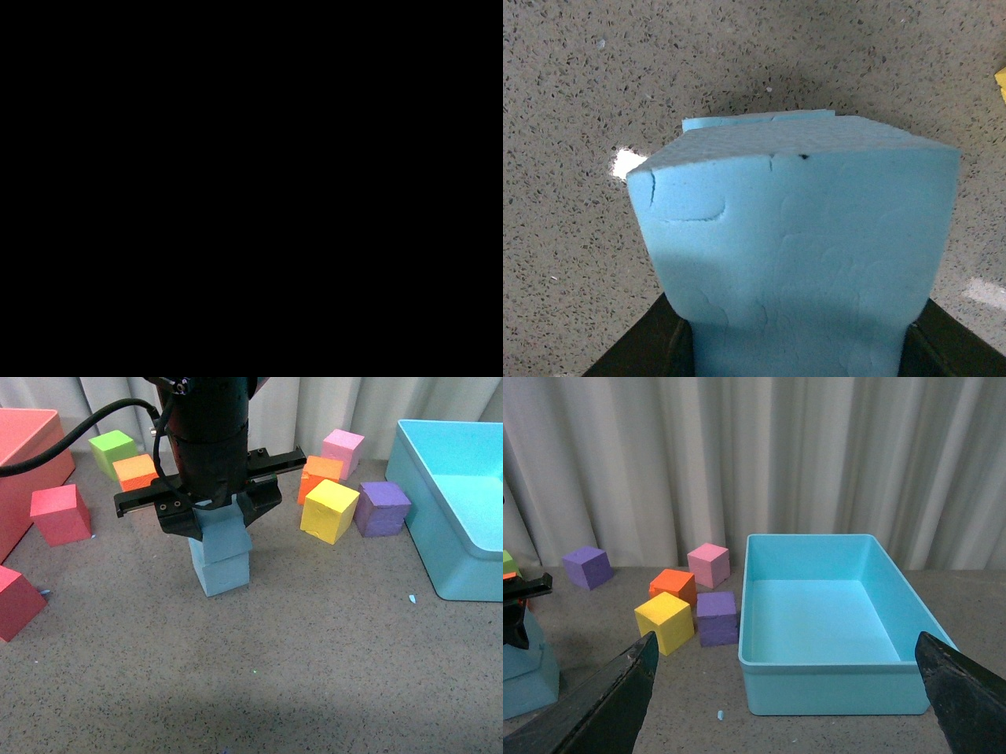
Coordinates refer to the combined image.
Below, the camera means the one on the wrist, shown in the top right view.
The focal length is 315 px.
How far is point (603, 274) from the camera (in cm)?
19.1
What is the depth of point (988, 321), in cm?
23.4
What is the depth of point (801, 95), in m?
0.18
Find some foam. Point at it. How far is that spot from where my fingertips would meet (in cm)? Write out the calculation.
Where the fingertips would meet: pixel (786, 249), depth ≈ 10.2 cm
Foam: pixel (801, 251), depth ≈ 6.0 cm
Ahead = object depth - fingertip depth = 6.0 - 10.2 = -4.2 cm
Right of the fingertips ≈ -0.1 cm
Down from the fingertips ≈ -0.7 cm
Straight-line distance = √(ahead² + right² + down²) = √((-4.2)² + (-0.1)² + (-0.7)²) = 4.3 cm
